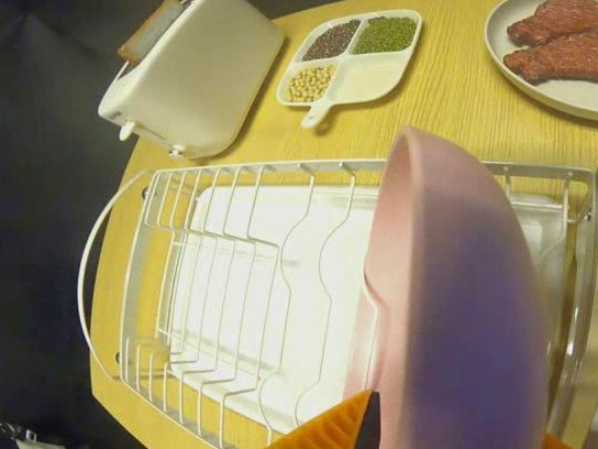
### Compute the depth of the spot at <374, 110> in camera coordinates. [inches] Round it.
13 in

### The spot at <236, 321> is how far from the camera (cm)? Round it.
34 cm

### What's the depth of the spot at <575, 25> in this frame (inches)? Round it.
8 in

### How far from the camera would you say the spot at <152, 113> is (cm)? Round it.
36 cm

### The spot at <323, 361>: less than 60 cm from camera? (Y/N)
Y

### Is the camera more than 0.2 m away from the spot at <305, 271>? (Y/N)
Y

